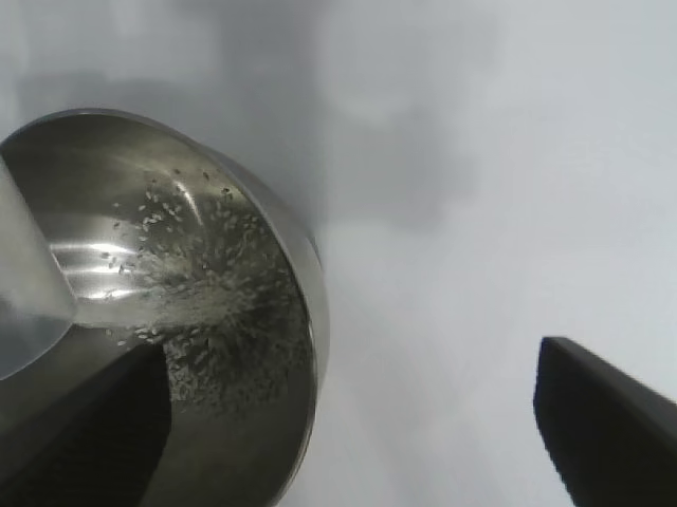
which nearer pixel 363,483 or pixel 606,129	pixel 606,129
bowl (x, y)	213,211
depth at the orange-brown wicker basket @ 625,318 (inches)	no orange-brown wicker basket in view
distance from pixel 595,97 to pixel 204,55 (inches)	8.3
